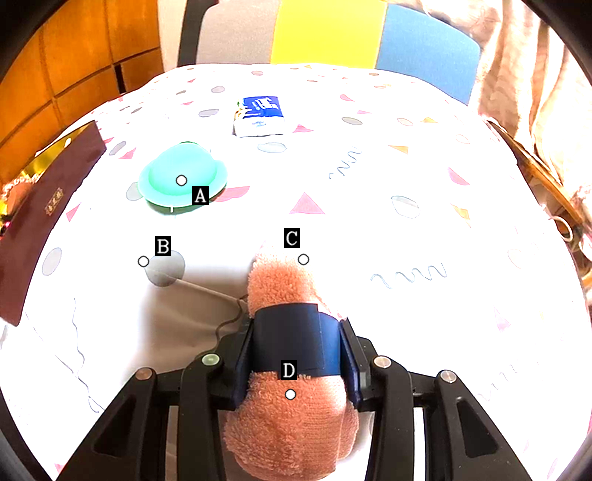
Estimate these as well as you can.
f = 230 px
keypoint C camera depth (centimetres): 10
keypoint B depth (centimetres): 13
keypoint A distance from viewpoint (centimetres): 14
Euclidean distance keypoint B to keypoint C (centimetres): 11
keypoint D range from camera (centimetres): 7
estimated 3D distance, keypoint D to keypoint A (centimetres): 14
